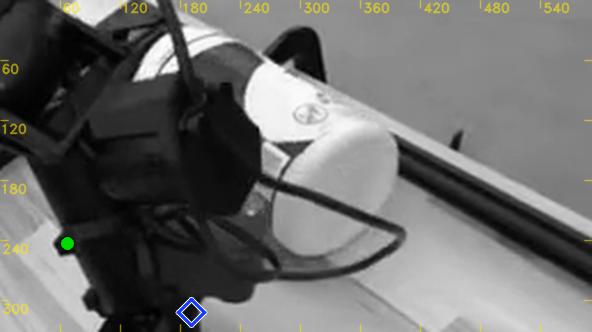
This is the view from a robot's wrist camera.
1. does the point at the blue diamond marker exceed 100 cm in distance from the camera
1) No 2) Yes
1
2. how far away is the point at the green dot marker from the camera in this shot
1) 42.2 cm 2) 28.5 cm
1
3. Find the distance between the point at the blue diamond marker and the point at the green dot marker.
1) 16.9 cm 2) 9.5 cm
2
